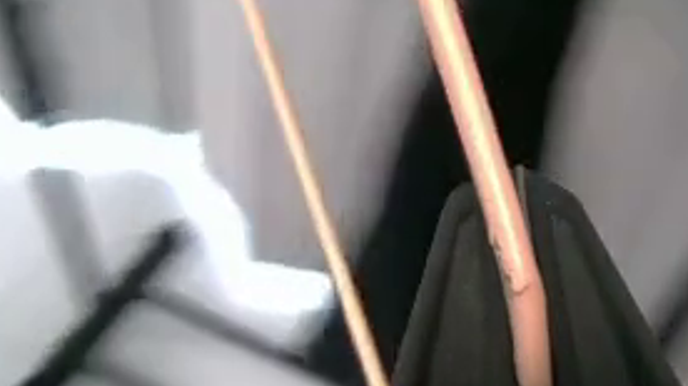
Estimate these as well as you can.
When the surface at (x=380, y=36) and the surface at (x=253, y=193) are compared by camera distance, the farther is the surface at (x=253, y=193).
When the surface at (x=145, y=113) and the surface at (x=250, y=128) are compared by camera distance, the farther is the surface at (x=145, y=113).
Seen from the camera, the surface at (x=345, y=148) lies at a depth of 1.11 m.
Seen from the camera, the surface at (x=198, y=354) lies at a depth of 1.24 m.
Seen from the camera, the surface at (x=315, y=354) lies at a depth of 1.24 m.
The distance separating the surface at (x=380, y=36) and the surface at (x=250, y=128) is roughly 0.29 m.
